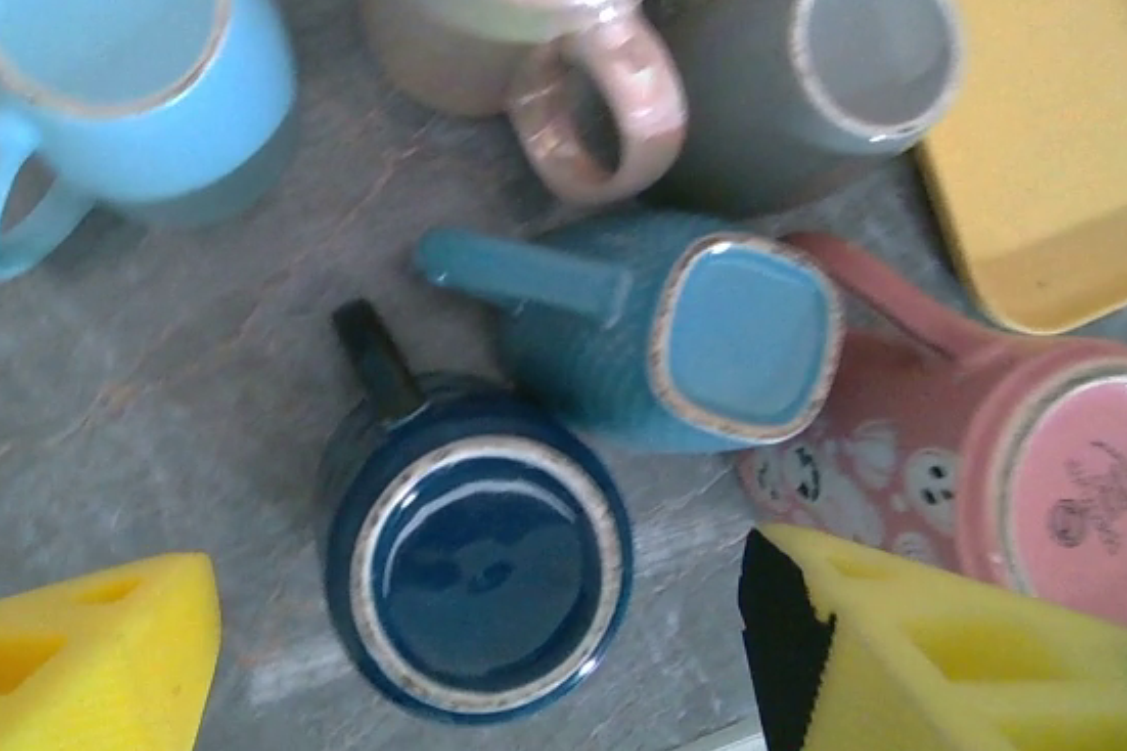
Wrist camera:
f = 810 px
How far away from the viewer does the pink mug @ 964,449 sit? In m, please. Answer in JSON.
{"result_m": 0.203}

how far is it the pale blue ceramic mug @ 665,330 to the handle @ 620,50
In m, please. Answer in JSON.
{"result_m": 0.072}

I'm wondering whether the pale blue ceramic mug @ 665,330 is less wide than 0.03 meters. Answer in JSON.
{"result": false}

please estimate depth for the pale blue ceramic mug @ 665,330
In m, please. Answer in JSON.
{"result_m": 0.197}

